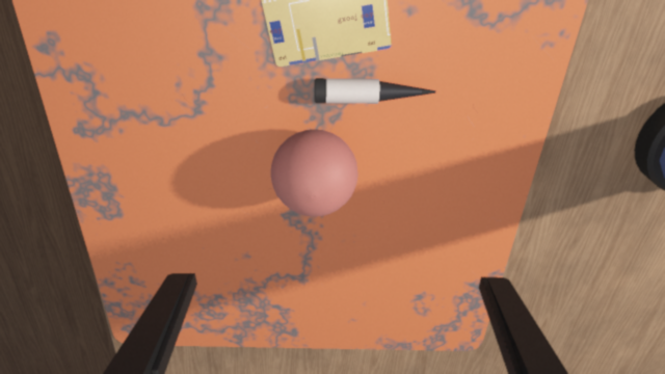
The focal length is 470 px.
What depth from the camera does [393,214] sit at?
420 millimetres

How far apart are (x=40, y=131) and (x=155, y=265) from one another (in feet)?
3.819

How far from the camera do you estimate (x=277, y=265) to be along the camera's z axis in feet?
1.479

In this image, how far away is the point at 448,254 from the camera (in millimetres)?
445

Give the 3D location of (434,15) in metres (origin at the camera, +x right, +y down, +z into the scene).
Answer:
(0.072, -0.122, 0.330)

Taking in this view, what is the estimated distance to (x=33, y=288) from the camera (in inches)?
66.32

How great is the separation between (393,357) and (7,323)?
1.839 metres

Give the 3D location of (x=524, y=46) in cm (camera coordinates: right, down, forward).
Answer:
(14.1, -10.3, 34.2)

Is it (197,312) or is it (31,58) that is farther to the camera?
(197,312)

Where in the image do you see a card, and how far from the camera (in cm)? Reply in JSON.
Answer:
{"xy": [325, 28], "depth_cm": 33.4}

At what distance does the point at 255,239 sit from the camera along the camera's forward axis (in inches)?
17.08

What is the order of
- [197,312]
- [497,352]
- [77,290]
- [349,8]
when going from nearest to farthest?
[349,8] < [197,312] < [497,352] < [77,290]

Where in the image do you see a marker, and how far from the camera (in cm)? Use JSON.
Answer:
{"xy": [362, 90], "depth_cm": 34.1}

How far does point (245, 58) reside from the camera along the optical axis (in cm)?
34.5

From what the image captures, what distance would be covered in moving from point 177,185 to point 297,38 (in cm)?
16.5

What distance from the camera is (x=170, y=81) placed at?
0.354 metres

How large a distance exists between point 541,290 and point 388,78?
0.919 feet

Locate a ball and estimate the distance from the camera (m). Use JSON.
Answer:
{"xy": [314, 172], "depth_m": 0.325}

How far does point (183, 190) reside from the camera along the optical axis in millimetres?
405

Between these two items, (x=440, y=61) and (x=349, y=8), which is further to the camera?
(x=440, y=61)
